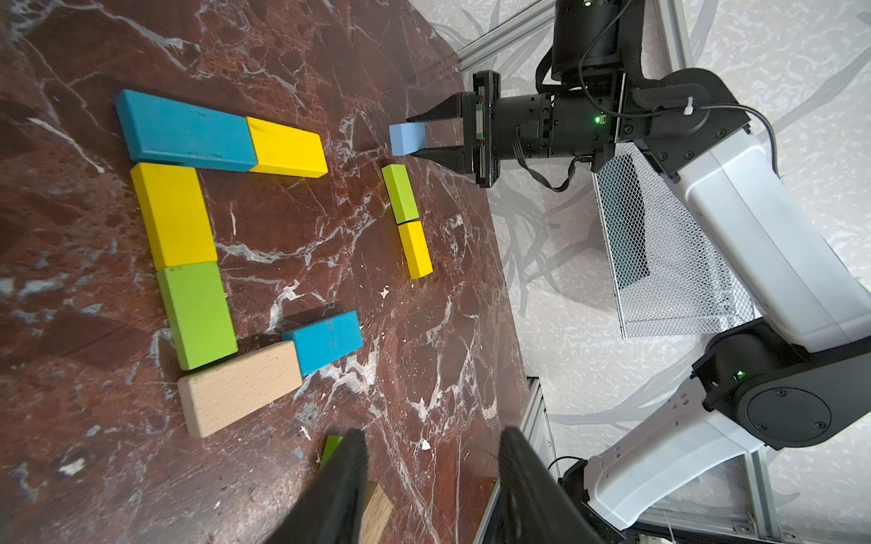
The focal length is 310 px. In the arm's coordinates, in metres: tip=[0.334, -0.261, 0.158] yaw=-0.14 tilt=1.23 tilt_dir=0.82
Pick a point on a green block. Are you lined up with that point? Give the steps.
Green block: pixel (192, 289)
Where the gripper would land, going straight down: (221, 432)
Gap right in the picture ≈ -0.031 m
Gap up in the picture ≈ 0.064 m
Picture right, in the arm's axes = (cos(yaw), sin(yaw)) = (cos(-0.14), sin(-0.14)) = (0.990, -0.140)
Picture up, in the arm's axes = (-sin(yaw), cos(yaw)) = (0.140, 0.990)
Move = gap right * picture right + gap up * picture up = -0.031 * (0.990, -0.140) + 0.064 * (0.140, 0.990) = (-0.022, 0.068) m
New position = tip + move = (0.334, -0.261) + (-0.022, 0.068) = (0.312, -0.193) m
Length of the move = sqrt((-0.022)^2 + 0.068^2) = 0.071 m
Lined up (within 0.02 m)? 0.071 >= 0.02, so no
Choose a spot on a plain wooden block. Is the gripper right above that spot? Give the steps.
Plain wooden block: pixel (237, 386)
Where the gripper would land, going straight down: (221, 432)
Gap right in the picture ≈ 0.002 m
Gap up in the picture ≈ 0.021 m
Picture right, in the arm's axes = (cos(yaw), sin(yaw)) = (cos(-0.14), sin(-0.14)) = (0.990, -0.140)
Picture up, in the arm's axes = (-sin(yaw), cos(yaw)) = (0.140, 0.990)
Move = gap right * picture right + gap up * picture up = 0.002 * (0.990, -0.140) + 0.021 * (0.140, 0.990) = (0.005, 0.021) m
New position = tip + move = (0.334, -0.261) + (0.005, 0.021) = (0.339, -0.240) m
Length of the move = sqrt(0.005^2 + 0.021^2) = 0.022 m
Lined up (within 0.02 m)? 0.022 >= 0.02, so no
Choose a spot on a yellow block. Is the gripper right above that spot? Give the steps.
Yellow block: pixel (288, 150)
Where the gripper would land, going straight down: (221, 432)
Gap right in the picture ≈ -0.002 m
Gap up in the picture ≈ 0.174 m
Picture right, in the arm's axes = (cos(yaw), sin(yaw)) = (cos(-0.14), sin(-0.14)) = (0.990, -0.140)
Picture up, in the arm's axes = (-sin(yaw), cos(yaw)) = (0.140, 0.990)
Move = gap right * picture right + gap up * picture up = -0.002 * (0.990, -0.140) + 0.174 * (0.140, 0.990) = (0.022, 0.173) m
New position = tip + move = (0.334, -0.261) + (0.022, 0.173) = (0.356, -0.088) m
Length of the move = sqrt(0.022^2 + 0.173^2) = 0.174 m
Lined up (within 0.02 m)? 0.174 >= 0.02, so no
